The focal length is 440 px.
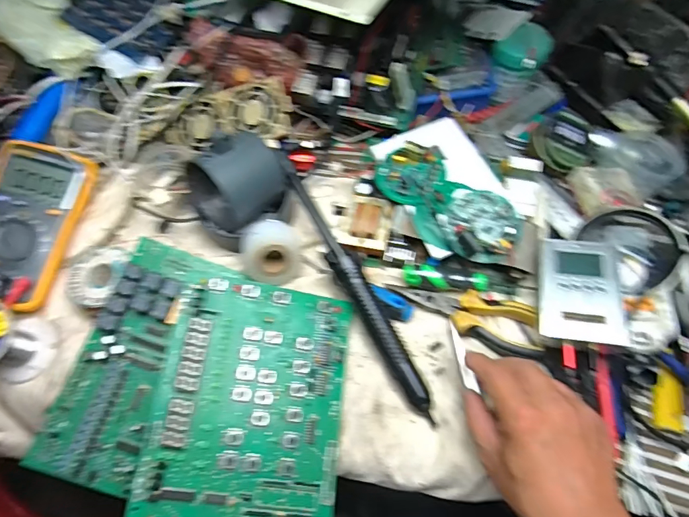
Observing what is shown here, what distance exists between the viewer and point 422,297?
0.447 metres

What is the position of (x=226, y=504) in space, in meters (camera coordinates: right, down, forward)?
(-0.094, 0.197, 0.340)

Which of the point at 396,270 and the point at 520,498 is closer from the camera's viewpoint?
the point at 520,498

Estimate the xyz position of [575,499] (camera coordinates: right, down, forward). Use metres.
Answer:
(0.150, 0.157, 0.287)

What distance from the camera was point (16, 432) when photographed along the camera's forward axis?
1.423 ft

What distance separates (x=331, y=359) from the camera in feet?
1.349

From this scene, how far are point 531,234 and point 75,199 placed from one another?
18.89 inches

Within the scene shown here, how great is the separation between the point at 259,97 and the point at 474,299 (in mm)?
317

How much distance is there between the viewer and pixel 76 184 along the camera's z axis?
18.82 inches

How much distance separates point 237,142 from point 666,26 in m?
0.478

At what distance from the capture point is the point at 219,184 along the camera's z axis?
0.418 m

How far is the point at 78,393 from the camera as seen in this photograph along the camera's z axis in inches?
15.23

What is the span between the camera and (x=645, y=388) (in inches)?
16.86

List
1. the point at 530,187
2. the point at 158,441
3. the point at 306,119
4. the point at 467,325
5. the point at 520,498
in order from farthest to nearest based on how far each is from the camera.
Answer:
the point at 306,119
the point at 530,187
the point at 467,325
the point at 158,441
the point at 520,498

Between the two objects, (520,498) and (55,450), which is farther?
(55,450)

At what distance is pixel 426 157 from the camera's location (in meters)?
0.467

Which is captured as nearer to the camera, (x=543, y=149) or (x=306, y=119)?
(x=543, y=149)

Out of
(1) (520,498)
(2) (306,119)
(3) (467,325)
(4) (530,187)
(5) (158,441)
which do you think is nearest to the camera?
(1) (520,498)

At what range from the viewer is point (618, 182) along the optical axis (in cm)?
51.2

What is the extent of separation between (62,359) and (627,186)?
628 millimetres

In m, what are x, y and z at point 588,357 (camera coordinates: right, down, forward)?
(0.212, 0.087, 0.390)

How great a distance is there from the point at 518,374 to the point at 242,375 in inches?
8.96

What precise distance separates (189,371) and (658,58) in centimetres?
60.5
